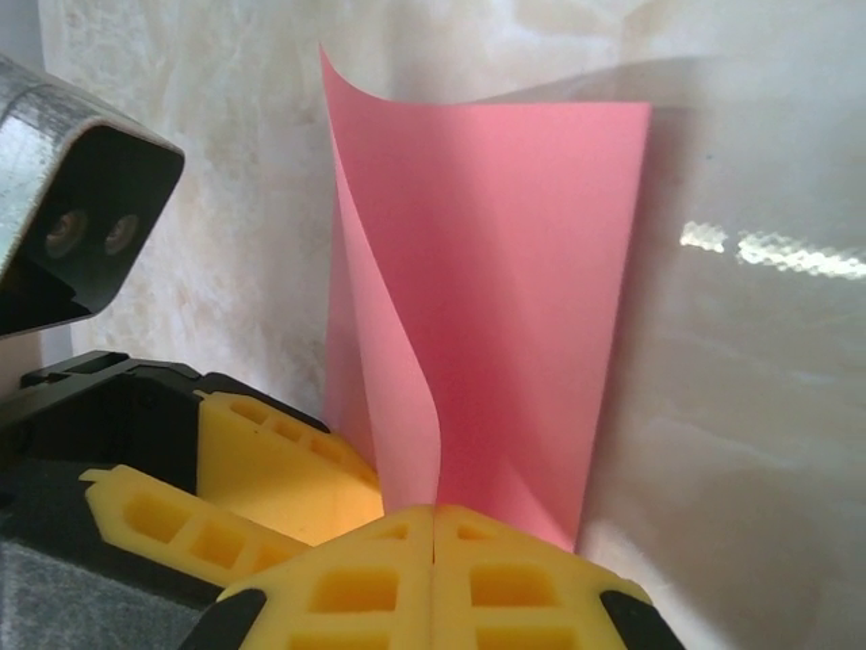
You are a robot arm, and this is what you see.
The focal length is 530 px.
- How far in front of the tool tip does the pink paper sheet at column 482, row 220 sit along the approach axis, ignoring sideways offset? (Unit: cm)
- 3.2 centimeters
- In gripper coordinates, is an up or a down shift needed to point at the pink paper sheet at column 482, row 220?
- up
